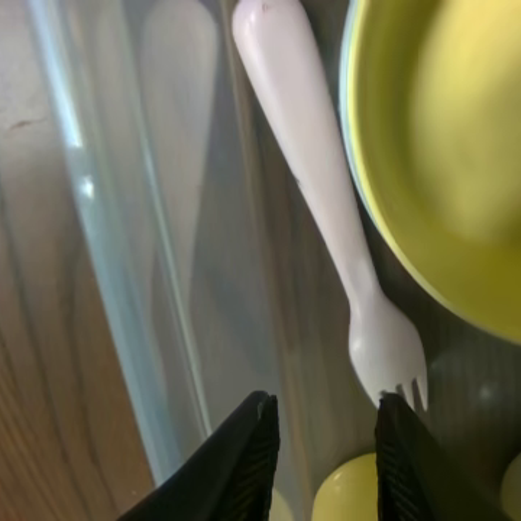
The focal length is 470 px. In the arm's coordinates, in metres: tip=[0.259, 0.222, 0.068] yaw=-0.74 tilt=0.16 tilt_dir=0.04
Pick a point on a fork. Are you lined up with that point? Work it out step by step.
Fork: at (272, 34)
Going straight down, the gripper lands at: (297, 283)
Gap right in the picture ≈ -0.006 m
Gap up in the picture ≈ 0.082 m
Picture right, in the arm's axes = (cos(yaw), sin(yaw)) = (cos(-0.74), sin(-0.74)) = (0.738, -0.674)
Picture up, in the arm's axes = (-sin(yaw), cos(yaw)) = (0.674, 0.738)
Move = gap right * picture right + gap up * picture up = -0.006 * (0.738, -0.674) + 0.082 * (0.674, 0.738) = (0.051, 0.065) m
Target = tip + move = (0.259, 0.222) + (0.051, 0.065) = (0.310, 0.287) m
Length of the move = sqrt(0.051^2 + 0.065^2) = 0.083 m
Lined up (within 0.02 m)? 0.083 >= 0.02, so no
